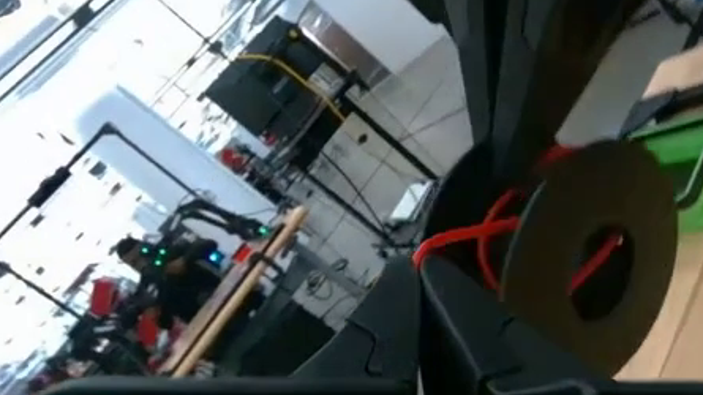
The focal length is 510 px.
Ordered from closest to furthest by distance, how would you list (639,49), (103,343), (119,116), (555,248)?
(555,248) < (639,49) < (103,343) < (119,116)

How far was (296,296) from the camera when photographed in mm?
2689

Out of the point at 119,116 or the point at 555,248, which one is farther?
the point at 119,116

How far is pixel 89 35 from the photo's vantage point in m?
3.245

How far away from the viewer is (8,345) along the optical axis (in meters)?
3.151

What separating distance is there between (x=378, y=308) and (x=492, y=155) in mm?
73

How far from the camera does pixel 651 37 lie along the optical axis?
7.577 ft

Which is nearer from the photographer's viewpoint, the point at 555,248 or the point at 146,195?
the point at 555,248

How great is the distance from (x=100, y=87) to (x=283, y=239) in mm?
1805

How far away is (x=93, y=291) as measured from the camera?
3.172 m

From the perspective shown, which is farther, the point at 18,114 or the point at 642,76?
the point at 18,114

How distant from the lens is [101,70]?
3292 millimetres

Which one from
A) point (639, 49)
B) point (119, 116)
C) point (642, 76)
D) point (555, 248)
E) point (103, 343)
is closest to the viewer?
point (555, 248)

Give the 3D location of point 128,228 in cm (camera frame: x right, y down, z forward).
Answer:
(-140.5, 19.4, 329.8)

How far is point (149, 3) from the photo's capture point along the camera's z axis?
339.0 cm

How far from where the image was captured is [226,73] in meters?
2.614

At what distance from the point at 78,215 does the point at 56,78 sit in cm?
85.5

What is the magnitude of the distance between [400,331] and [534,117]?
0.080m

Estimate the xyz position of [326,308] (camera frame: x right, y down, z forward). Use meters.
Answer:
(-0.134, 0.605, 2.812)

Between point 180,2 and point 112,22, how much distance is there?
45.6 cm

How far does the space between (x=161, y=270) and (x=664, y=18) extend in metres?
2.987

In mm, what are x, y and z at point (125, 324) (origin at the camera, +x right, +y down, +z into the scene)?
(-1319, 744, 3061)

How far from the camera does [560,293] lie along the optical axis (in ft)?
0.395
